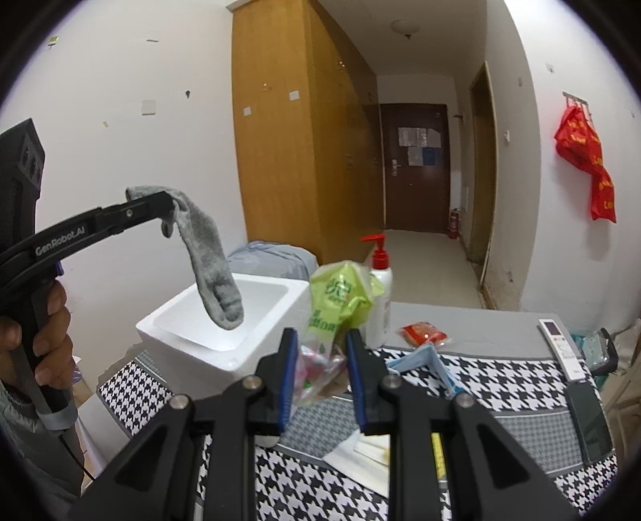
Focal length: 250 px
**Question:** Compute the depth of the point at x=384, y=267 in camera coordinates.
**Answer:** 376 mm

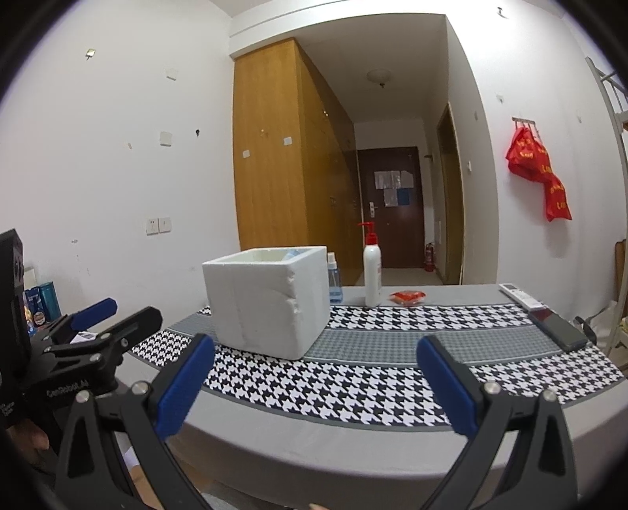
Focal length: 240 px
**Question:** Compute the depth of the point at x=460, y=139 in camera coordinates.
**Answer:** 1679 mm

